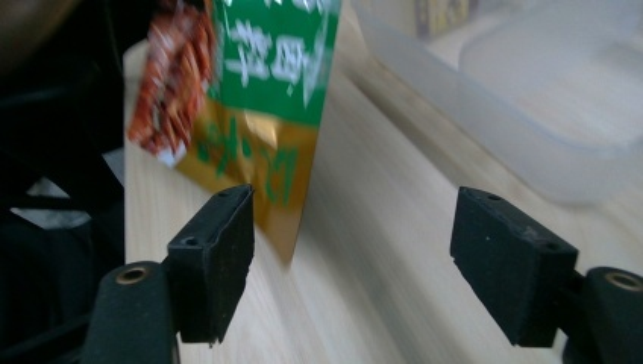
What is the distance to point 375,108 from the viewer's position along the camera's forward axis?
0.831ft

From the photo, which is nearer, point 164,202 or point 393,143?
point 393,143

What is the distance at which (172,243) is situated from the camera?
67mm

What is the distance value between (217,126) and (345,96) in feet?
0.392

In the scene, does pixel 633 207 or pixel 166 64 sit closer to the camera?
pixel 633 207

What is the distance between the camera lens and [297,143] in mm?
153

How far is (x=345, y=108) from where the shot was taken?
0.264 metres

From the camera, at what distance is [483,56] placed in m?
0.178

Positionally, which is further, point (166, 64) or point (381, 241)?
point (166, 64)

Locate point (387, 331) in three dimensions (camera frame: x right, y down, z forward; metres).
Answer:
(0.031, 0.071, 0.156)

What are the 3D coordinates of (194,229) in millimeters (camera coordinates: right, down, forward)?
(-28, 11, 73)

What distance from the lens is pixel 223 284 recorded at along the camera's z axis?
0.075 m

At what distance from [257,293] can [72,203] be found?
3.995ft

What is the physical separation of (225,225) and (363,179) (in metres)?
0.148

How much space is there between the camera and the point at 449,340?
0.478ft

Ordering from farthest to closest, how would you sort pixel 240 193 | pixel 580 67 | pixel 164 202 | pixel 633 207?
pixel 164 202
pixel 580 67
pixel 633 207
pixel 240 193

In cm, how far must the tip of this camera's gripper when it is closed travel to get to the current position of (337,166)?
11.8

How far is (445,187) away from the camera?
0.193 meters

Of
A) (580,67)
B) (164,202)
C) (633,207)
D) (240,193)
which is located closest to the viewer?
(240,193)

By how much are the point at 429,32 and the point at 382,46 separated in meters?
0.058

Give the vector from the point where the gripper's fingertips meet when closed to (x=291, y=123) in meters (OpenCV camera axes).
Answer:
(-0.023, -0.034, 0.044)

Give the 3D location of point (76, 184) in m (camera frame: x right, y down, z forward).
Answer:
(-0.338, 0.003, 0.452)

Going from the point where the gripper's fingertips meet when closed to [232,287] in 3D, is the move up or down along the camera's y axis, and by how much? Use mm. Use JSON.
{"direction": "down", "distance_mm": 19}

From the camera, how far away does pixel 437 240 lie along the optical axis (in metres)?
0.175

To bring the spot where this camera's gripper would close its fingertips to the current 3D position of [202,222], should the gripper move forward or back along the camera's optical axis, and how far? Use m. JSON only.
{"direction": "back", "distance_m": 0.035}

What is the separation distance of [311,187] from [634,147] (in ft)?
0.531
